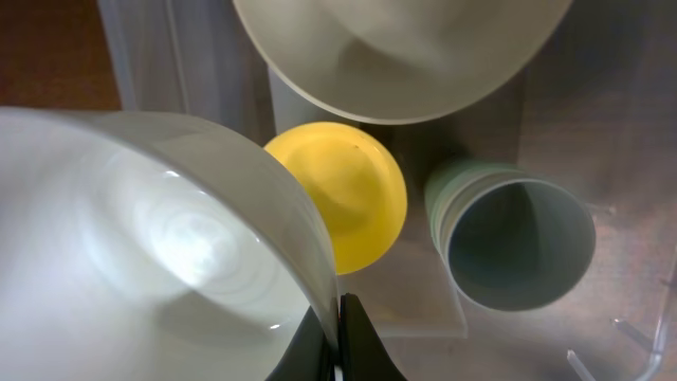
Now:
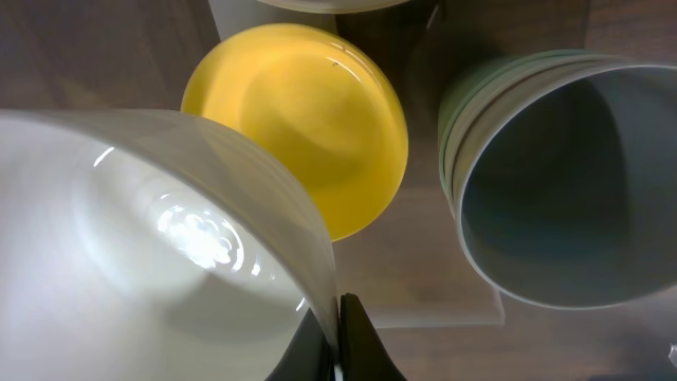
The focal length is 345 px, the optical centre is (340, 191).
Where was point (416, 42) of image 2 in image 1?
[411, 138]
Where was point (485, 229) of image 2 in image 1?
[458, 265]
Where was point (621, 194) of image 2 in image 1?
[539, 247]
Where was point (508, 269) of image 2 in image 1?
[474, 288]
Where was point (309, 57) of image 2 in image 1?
[338, 141]
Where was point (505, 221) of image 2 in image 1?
[470, 263]
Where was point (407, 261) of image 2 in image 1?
[392, 299]
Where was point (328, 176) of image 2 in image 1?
[341, 226]
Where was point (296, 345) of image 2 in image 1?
on the gripper
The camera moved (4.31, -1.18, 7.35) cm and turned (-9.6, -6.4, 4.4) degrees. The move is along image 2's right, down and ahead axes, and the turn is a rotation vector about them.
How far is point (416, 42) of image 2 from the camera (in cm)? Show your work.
In image 1: (411, 138)
Lens distortion: small
Corrected for the turn = (411, 138) rotated by (9.6, 6.4, -4.4) degrees = (449, 67)
Shift in x = 449 - 416 = 33 px
Pixels from centre = 449 - 340 = 109 px
Depth = (focal length * move right - pixels from centre * move ahead) / shift = (345 * 4.31 - 109 * 7.35) / 33 = (1486.95 - 801.15) / 33 = 685.8 / 33 = 20.8 cm
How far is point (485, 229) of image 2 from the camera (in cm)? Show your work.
In image 1: (458, 265)
Lens distortion: small
Corrected for the turn = (458, 265) rotated by (9.6, 6.4, -4.4) degrees = (503, 197)
Shift in y = 197 - 229 = -32 px
Pixels from centre = 197 - 191 = 6 px
Depth = (focal length * move down - pixels from centre * move ahead) / shift = (345 * (-1.18) - 6 * 7.35) / (-32) = (-407.1 - 44.1) / (-32) = -451.2 / (-32) = 14.1 cm
